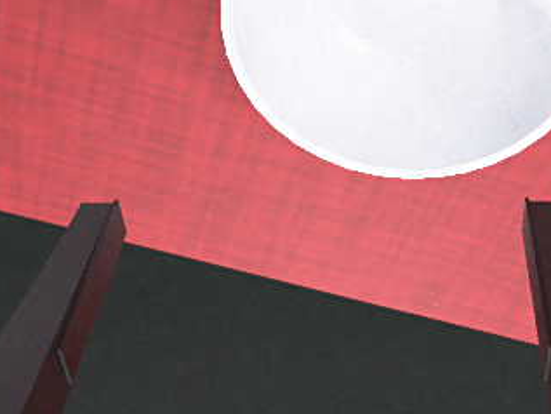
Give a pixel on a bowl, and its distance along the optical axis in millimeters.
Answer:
(412, 11), 252 millimeters

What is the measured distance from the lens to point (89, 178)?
12.56 inches

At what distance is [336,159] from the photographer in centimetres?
25.6

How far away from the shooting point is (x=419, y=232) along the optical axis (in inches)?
12.53

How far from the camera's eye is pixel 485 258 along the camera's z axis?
1.061 feet

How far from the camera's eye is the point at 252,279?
745 millimetres

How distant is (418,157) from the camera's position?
25.7 cm

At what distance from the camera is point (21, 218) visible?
73.2cm
